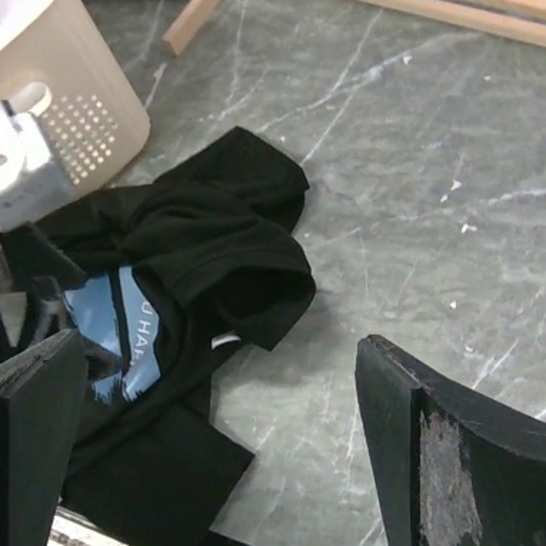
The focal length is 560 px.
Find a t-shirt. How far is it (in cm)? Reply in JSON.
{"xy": [195, 263], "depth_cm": 41.0}
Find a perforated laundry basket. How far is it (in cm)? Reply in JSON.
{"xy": [55, 66], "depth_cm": 43.8}
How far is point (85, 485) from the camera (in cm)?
43.0
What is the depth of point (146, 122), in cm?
56.8
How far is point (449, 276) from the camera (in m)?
0.446
